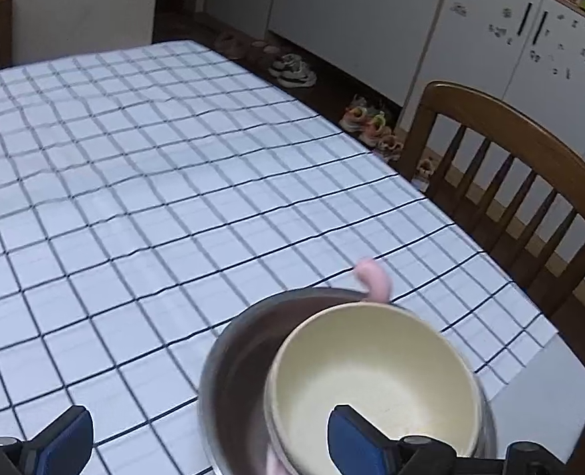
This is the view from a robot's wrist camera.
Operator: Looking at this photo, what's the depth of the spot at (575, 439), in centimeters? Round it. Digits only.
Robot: 36
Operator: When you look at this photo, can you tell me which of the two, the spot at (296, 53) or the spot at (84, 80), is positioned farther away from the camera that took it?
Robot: spot at (296, 53)
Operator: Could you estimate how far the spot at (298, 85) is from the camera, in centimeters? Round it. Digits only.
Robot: 254
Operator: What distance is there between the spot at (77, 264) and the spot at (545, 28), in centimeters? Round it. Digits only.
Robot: 189
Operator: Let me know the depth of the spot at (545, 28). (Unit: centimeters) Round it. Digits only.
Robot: 162
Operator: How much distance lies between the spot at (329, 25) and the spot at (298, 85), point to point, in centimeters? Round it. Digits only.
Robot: 36
